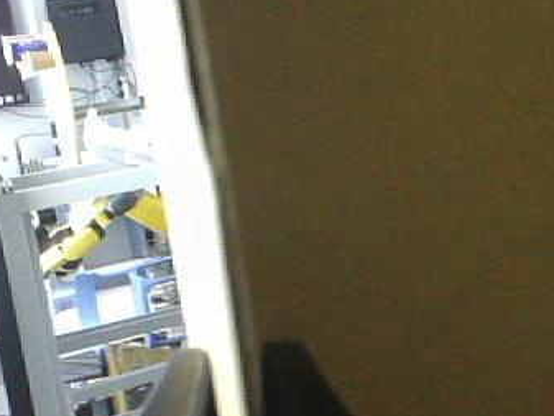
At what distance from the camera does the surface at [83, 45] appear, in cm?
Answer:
About 414.5 cm
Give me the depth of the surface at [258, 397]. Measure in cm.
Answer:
About 10.2 cm
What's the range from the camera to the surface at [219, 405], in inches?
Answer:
About 4.1 in
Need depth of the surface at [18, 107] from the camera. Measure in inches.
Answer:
About 180.5 in
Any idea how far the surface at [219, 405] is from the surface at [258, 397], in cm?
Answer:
About 0.7 cm
